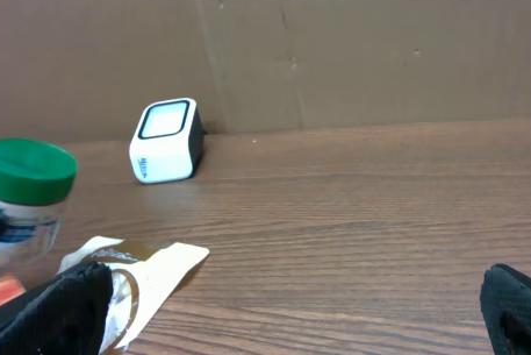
1. If the green ribbed lid at x=23, y=170 were slid sideways to the farther side edge of the photo, which edge would it reach, right or left?
right
2. If this photo were turned upside down, which would then appear higher in it: the orange packet at x=2, y=289 or the green ribbed lid at x=23, y=170?
the orange packet
3. Rejecting the object shown higher in the frame, which of the orange packet at x=2, y=289 or the green ribbed lid at x=23, y=170 would be chosen?
the orange packet
4. If someone wants to set a spoon beside the orange packet at x=2, y=289 on the side opposite the gripper, which side, left or right, in the camera's view should they use?
left
